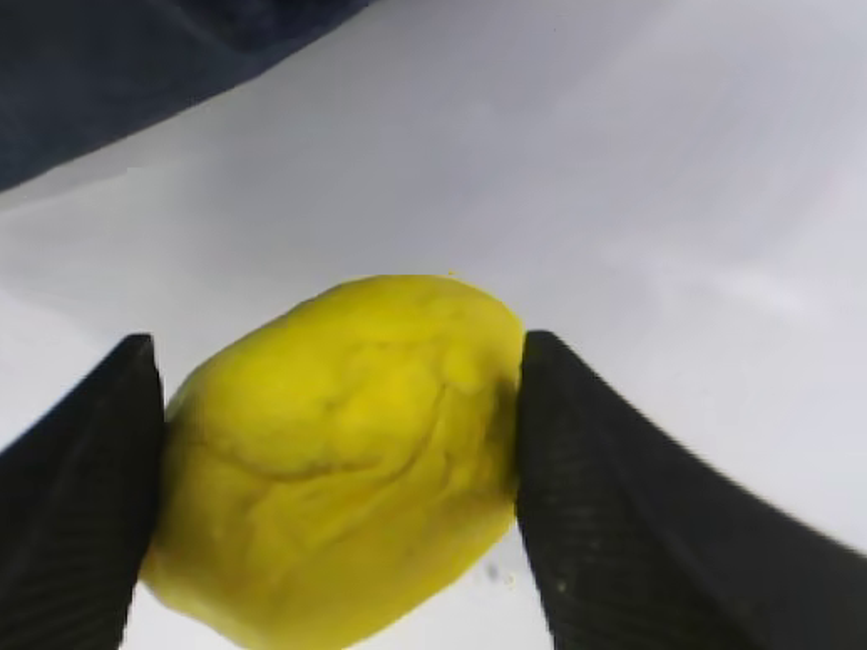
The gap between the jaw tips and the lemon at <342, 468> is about 1.5 cm.
